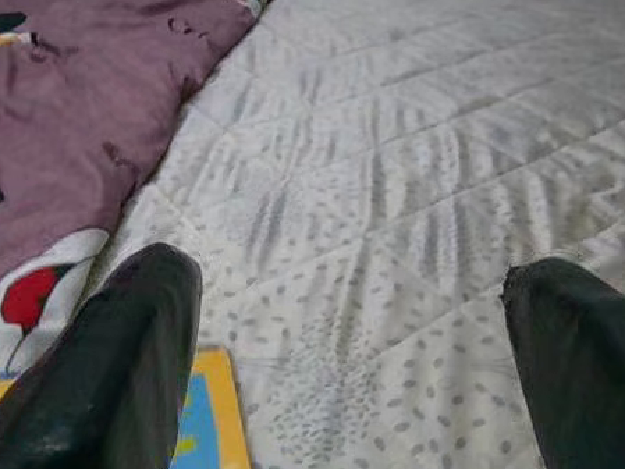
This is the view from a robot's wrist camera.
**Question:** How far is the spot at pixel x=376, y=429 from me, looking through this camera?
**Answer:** The depth is 0.318 m.

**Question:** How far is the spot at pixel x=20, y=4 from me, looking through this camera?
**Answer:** The depth is 0.746 m.

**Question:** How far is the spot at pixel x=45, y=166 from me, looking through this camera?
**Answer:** The depth is 0.451 m.

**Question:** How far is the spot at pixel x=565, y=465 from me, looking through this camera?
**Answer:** The depth is 0.079 m.

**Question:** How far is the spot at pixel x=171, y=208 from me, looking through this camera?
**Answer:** The depth is 0.463 m.

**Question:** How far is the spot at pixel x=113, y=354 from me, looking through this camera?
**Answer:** The depth is 0.064 m.

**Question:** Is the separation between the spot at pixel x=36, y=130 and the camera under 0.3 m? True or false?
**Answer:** false

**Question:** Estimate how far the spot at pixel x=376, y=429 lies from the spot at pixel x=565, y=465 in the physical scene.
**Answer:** About 0.251 m.

